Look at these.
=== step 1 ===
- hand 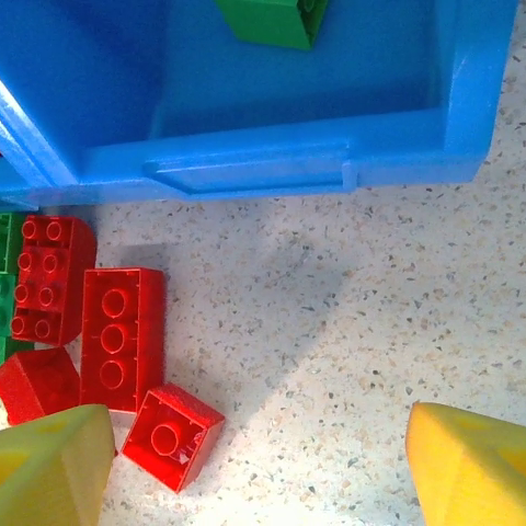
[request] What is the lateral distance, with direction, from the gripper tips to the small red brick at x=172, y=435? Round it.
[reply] left 4 cm
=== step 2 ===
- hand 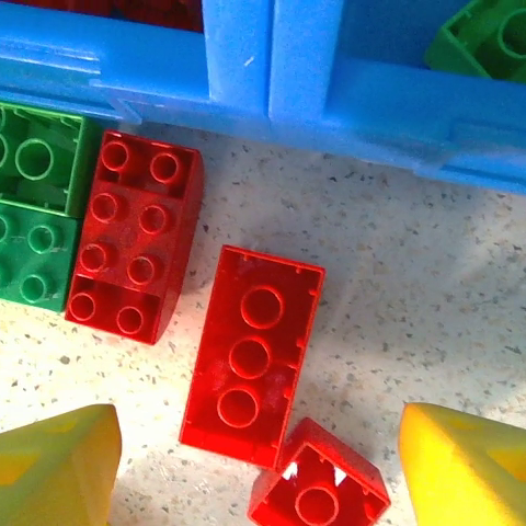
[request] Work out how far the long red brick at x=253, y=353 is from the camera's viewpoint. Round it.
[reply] 13 cm
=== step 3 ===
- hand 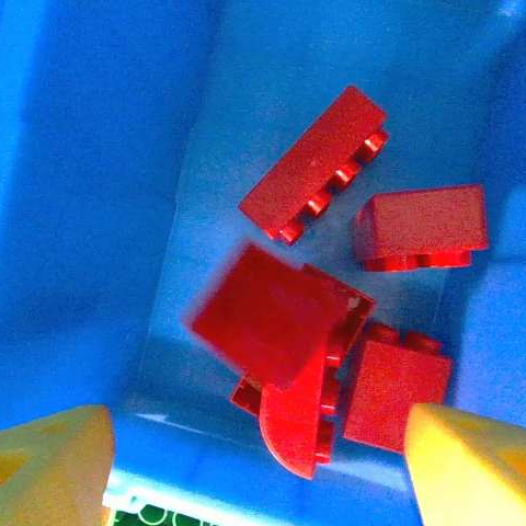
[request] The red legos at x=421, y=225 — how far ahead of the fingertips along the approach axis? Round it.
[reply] 5 cm
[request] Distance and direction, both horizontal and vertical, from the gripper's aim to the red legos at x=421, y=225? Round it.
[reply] right 5 cm / up 3 cm
